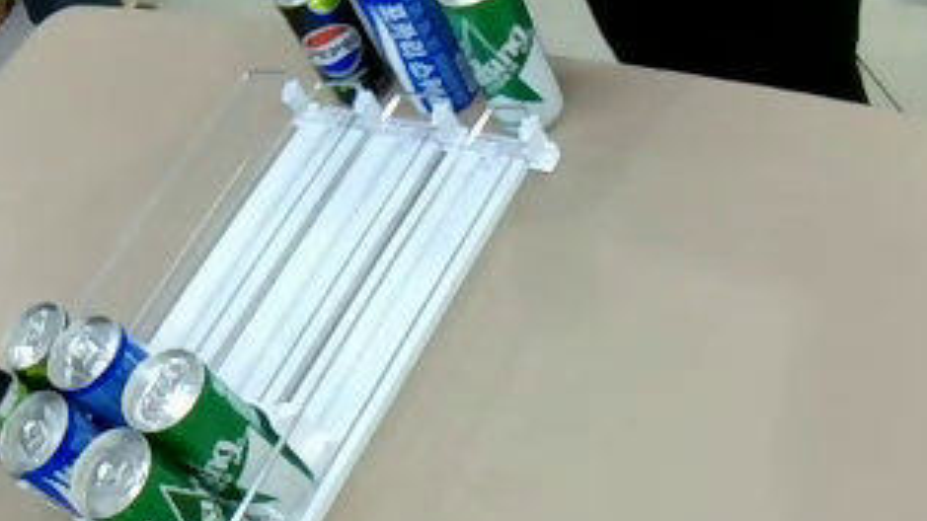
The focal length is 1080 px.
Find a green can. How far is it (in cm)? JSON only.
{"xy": [490, 19], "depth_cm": 67.7}
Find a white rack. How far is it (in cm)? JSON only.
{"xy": [324, 285], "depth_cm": 75.3}
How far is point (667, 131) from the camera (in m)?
0.72
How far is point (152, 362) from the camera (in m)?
0.57
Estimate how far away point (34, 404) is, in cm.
59.3
